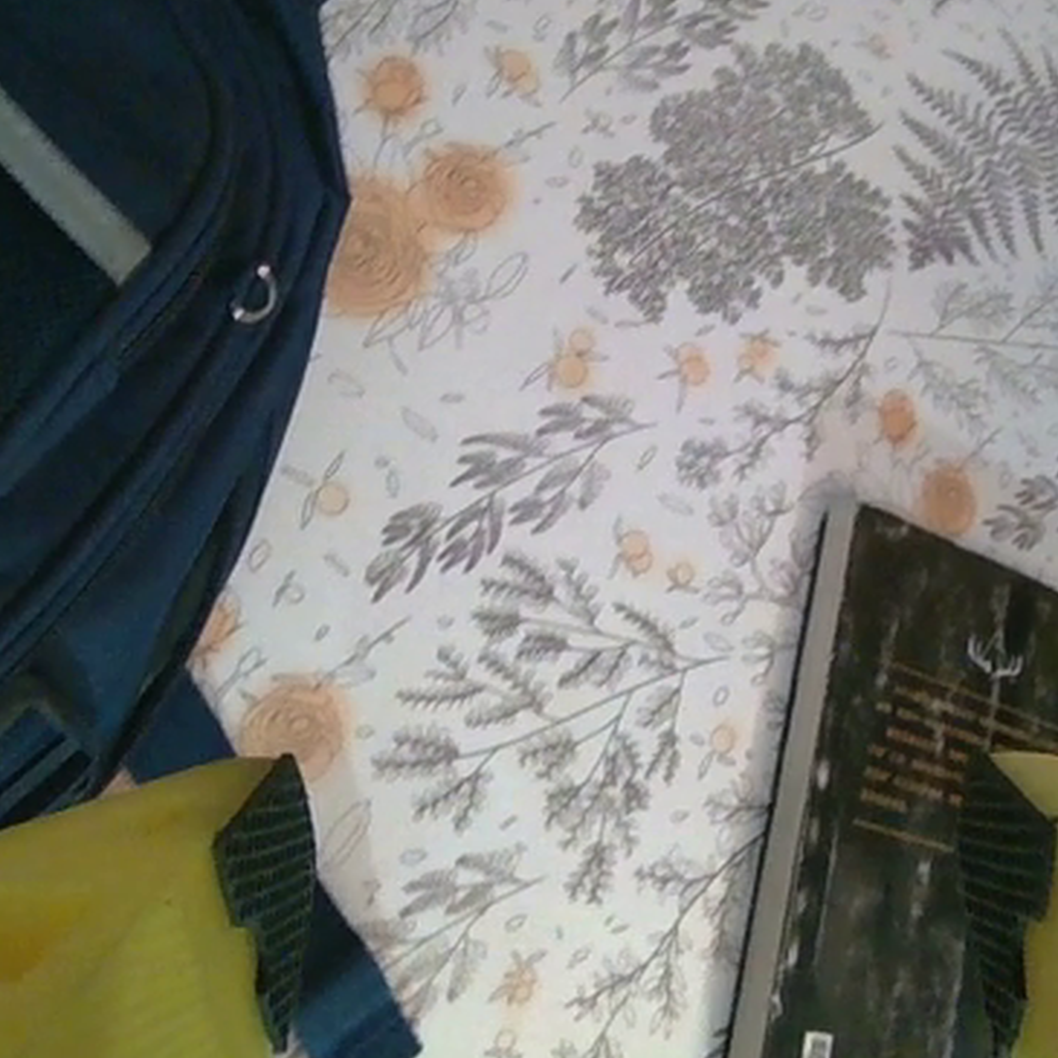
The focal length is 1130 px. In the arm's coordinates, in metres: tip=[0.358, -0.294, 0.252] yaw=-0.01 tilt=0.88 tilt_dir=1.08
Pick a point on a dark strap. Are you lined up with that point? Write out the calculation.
Dark strap: at (357, 1039)
Going straight down, the gripper lands at: (187, 769)
Gap right in the picture ≈ 0.048 m
Gap up in the picture ≈ -0.068 m
Picture right, in the arm's axes = (cos(yaw), sin(yaw)) = (cos(-0.01), sin(-0.01)) = (1.000, -0.010)
Picture up, in the arm's axes = (-sin(yaw), cos(yaw)) = (0.010, 1.000)
Move = gap right × picture right + gap up × picture up = 0.048 × (1.000, -0.010) + (-0.068) × (0.010, 1.000) = (0.047, -0.068) m
Goal = tip + move = (0.358, -0.294) + (0.047, -0.068) = (0.405, -0.362) m
Distance to move = √(0.047² + (-0.068)²) = 0.083 m
Lined up (within 0.02 m)? 0.083 ≥ 0.02, so no
